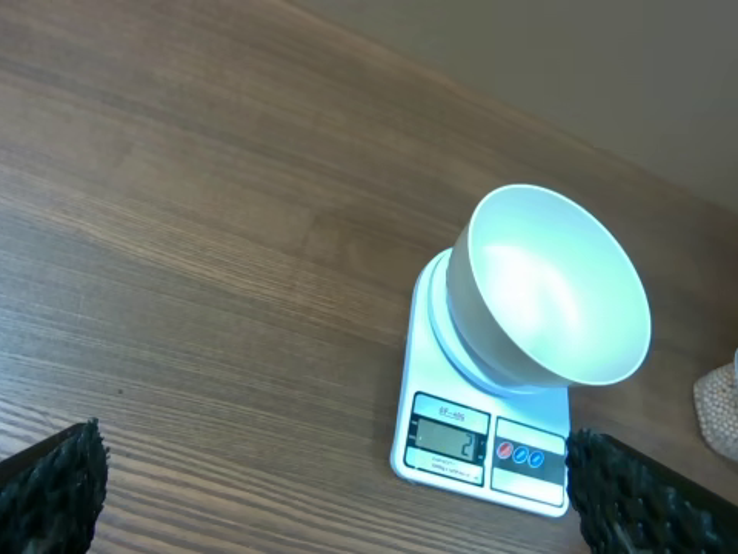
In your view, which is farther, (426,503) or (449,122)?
(449,122)

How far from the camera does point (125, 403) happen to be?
0.314 meters

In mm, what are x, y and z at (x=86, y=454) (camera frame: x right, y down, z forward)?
(-51, 32, 87)

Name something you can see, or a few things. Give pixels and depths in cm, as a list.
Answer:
- scale (486,439): 38.5 cm
- bowl (548,293): 44.9 cm

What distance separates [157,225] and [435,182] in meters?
0.282

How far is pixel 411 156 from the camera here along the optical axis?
531mm

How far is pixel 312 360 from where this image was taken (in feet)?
1.244

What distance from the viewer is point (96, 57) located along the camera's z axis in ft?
1.412

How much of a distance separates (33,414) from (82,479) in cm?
26.0

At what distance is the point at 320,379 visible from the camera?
0.375 m

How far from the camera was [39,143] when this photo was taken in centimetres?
37.3

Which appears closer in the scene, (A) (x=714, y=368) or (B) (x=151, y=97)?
(B) (x=151, y=97)

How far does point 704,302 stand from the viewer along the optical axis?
61.7 cm

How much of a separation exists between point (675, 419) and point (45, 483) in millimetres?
567

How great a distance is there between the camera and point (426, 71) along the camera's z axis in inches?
24.21

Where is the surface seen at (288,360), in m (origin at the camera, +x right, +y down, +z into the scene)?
(-0.061, 0.063, 0.371)

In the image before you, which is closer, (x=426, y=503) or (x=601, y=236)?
(x=426, y=503)

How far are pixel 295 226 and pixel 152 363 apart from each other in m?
0.165
